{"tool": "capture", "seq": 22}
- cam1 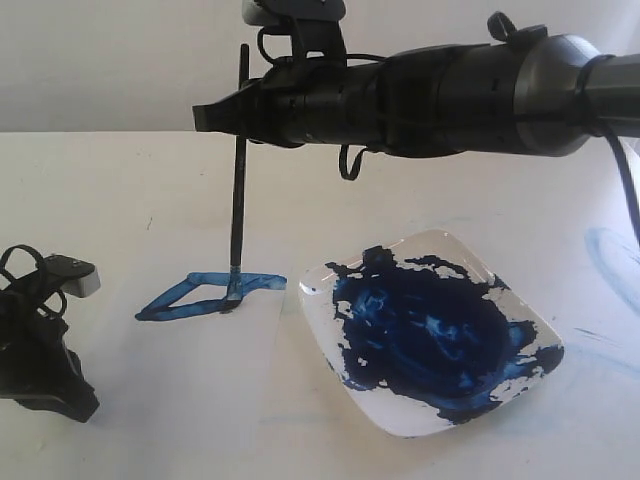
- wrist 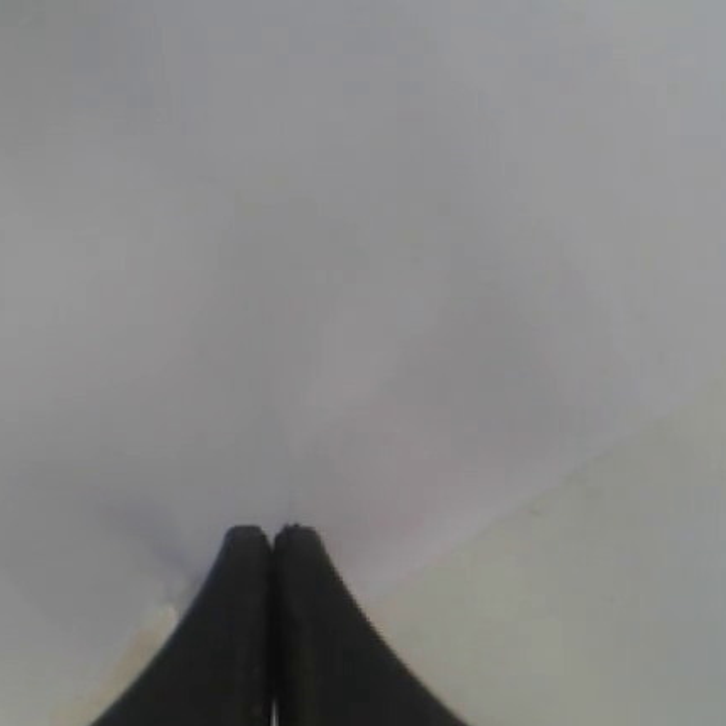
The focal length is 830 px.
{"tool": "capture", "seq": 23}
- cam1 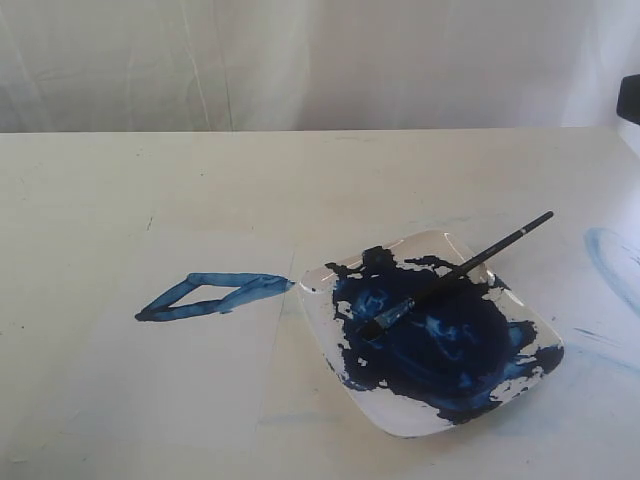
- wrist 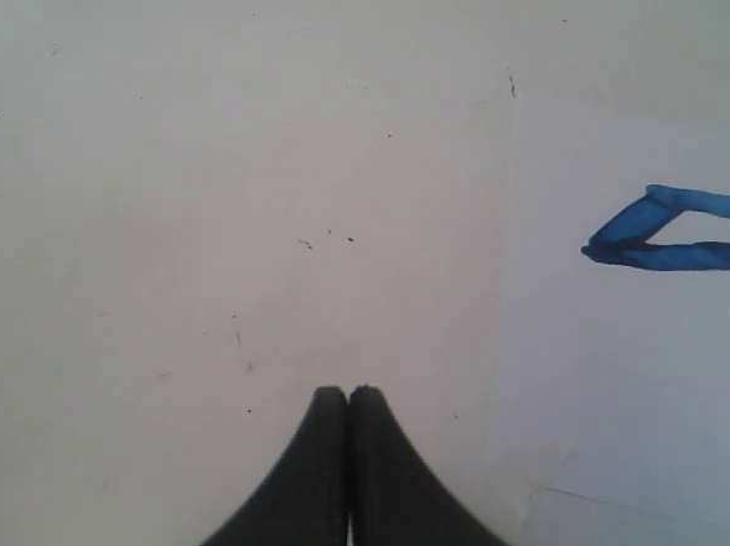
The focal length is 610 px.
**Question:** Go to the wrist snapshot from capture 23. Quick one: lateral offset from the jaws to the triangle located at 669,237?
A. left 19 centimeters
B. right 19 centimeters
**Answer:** B

